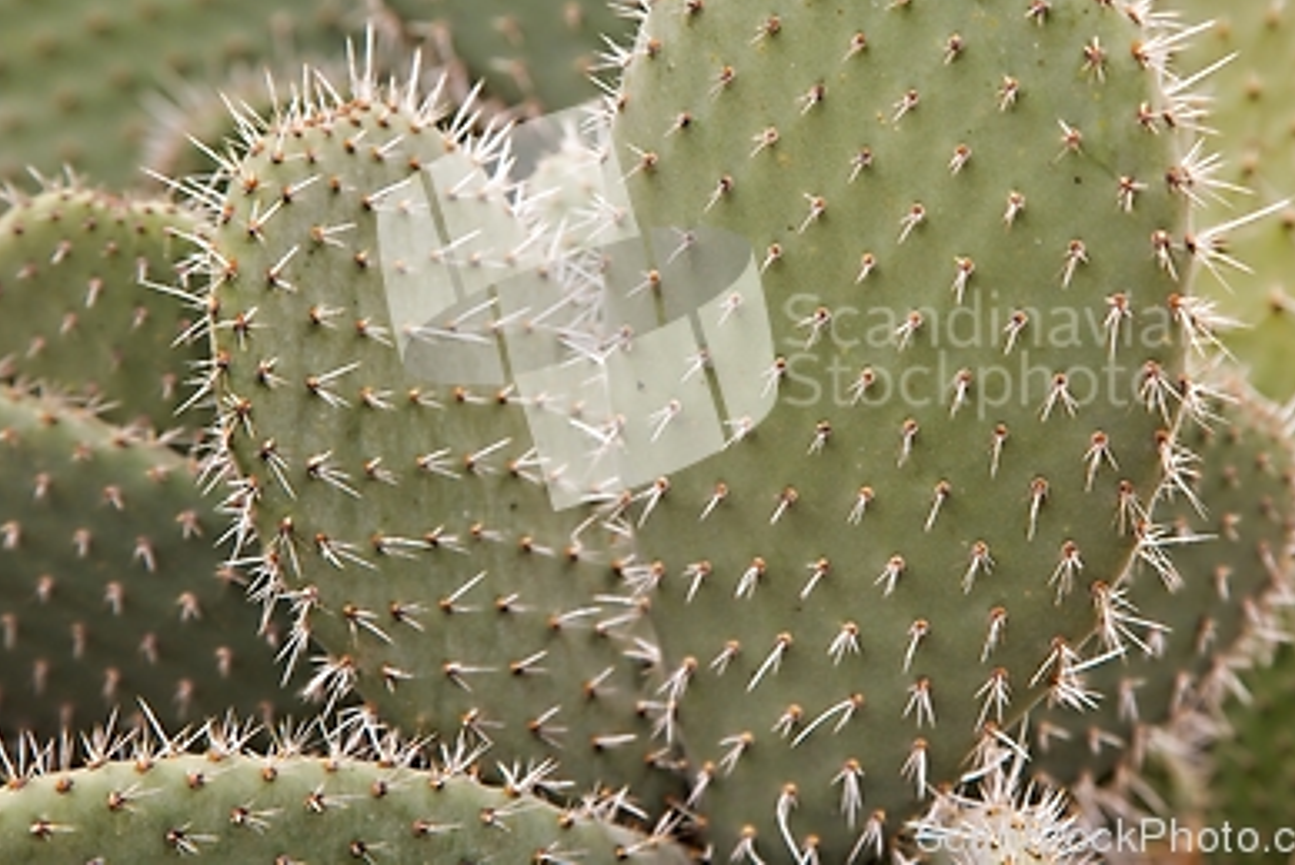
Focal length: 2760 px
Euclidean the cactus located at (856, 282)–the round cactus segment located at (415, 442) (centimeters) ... 12.5
